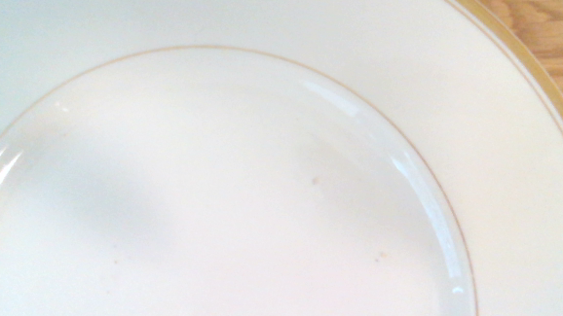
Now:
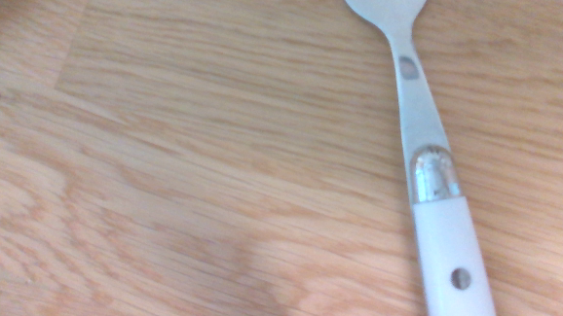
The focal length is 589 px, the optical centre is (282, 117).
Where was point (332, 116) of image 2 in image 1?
out of view
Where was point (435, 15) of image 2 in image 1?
out of view
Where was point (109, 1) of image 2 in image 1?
out of view
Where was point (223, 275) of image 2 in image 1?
out of view
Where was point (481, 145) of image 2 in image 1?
out of view
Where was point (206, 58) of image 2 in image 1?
out of view
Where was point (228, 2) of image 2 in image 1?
out of view
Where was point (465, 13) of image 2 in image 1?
out of view
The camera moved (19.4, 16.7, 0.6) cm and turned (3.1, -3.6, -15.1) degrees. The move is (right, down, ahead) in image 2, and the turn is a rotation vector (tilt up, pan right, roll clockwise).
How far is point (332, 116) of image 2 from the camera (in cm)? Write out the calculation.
Same point in image 1: out of view, so can't triangulate
Estimated depth ≈ 15.8 cm
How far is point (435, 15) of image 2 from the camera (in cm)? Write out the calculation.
Same point in image 1: out of view, so can't triangulate
Estimated depth ≈ 16.0 cm
